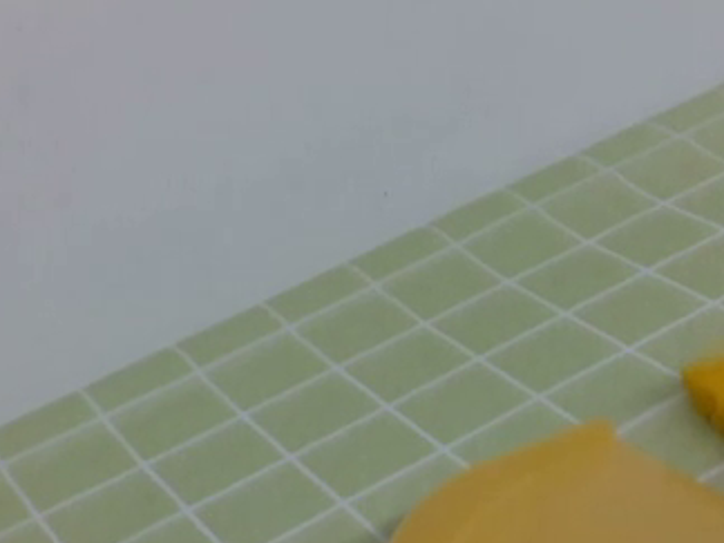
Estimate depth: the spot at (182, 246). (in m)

0.606m.

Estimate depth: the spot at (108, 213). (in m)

0.578m.

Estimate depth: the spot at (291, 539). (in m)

0.504m.

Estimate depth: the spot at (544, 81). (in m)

0.682m.

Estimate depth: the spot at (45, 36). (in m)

0.530m.

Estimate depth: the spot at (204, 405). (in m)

0.585m.

